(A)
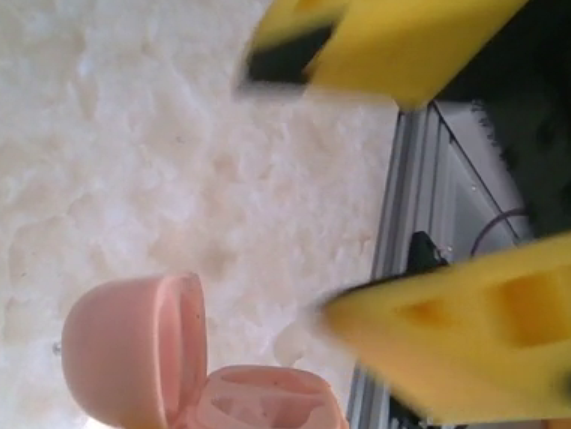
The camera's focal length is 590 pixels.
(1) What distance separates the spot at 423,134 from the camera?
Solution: 69 centimeters.
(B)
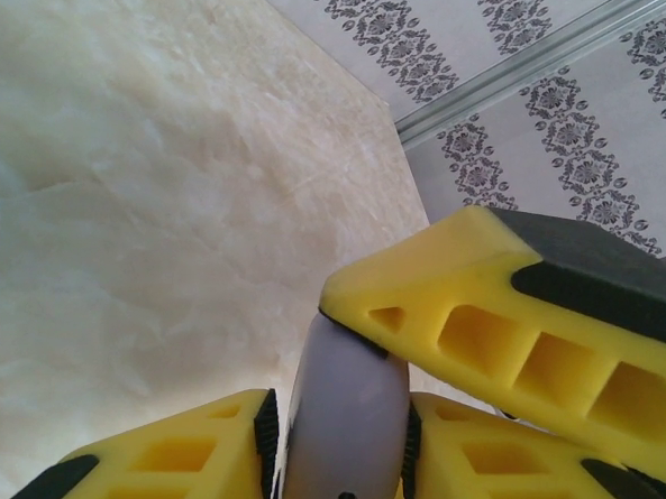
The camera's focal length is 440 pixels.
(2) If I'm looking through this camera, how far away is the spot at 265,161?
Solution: 32 centimeters.
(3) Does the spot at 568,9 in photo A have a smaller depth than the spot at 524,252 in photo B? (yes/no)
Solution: No.
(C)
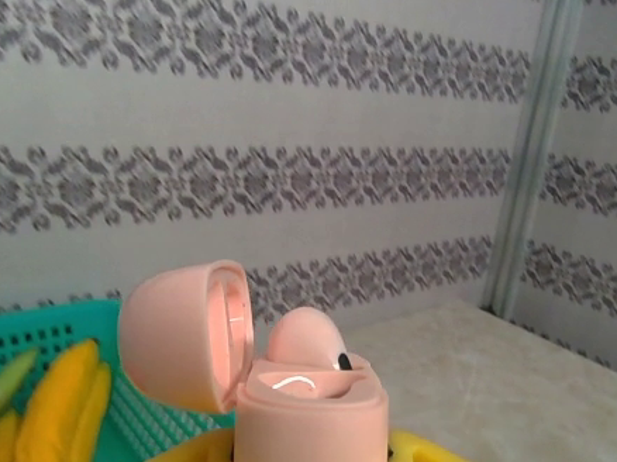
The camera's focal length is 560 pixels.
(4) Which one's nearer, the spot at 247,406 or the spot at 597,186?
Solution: The spot at 247,406.
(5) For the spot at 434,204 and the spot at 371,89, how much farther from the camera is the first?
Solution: 12 centimeters.
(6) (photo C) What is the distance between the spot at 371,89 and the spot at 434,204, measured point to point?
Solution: 20 centimeters.
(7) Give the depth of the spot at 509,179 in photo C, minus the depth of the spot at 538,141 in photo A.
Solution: 70 centimeters.
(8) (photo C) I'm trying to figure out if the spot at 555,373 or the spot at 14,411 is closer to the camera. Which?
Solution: The spot at 14,411.
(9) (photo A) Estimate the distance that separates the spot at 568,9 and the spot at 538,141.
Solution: 3 centimeters.
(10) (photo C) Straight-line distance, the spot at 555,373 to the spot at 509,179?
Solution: 31 centimeters.
